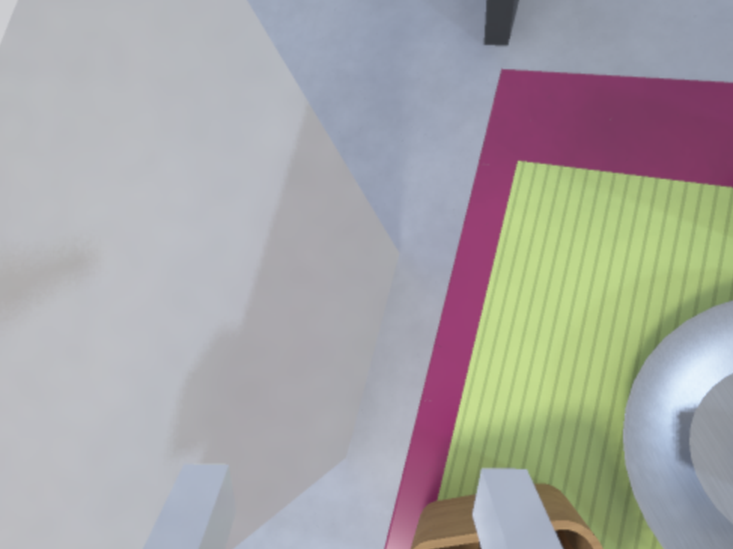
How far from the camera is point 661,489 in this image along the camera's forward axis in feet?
0.938

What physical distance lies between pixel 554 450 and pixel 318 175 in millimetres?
495

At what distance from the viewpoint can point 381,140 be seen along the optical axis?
4.766 feet

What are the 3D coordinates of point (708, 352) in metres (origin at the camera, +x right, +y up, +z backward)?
(0.248, -0.058, -0.300)

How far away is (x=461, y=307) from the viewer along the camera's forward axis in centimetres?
35.9

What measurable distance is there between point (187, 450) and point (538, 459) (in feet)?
1.248

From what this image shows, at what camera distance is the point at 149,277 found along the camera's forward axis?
35.9 cm

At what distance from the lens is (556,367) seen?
1.086 ft

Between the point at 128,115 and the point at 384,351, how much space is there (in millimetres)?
1080

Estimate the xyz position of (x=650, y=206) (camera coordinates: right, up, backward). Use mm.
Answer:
(233, 55, -340)

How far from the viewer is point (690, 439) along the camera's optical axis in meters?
0.297

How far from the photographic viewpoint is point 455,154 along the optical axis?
137.8 centimetres

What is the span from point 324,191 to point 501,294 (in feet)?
1.338

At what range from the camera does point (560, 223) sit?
0.354m

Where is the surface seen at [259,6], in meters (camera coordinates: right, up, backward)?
(-0.453, 1.121, -1.714)

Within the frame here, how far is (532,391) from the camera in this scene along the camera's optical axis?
33.1 cm
